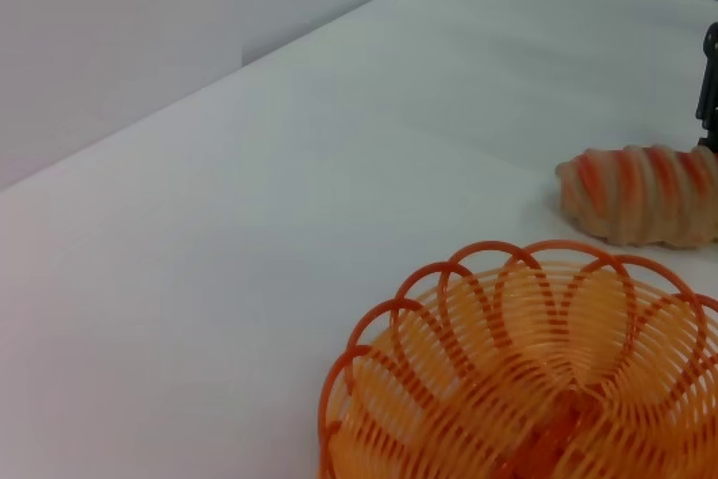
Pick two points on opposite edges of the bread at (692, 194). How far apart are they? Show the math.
Actual size ≈ 4.7 cm
Opposite edges: (692, 150), (692, 248)
Size in pixels = 248 - 150 = 98 px
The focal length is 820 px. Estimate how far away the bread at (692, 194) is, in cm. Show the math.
Depth = focal length × actual size / size in pixels = 820 × 4.7 / 98 = 39.3 cm
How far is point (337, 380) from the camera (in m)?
0.292
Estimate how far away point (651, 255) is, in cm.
40.7
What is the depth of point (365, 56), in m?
0.583
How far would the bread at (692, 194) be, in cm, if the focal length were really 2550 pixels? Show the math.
Depth = focal length × actual size / size in pixels = 2550 × 4.7 / 98 = 122.3 cm
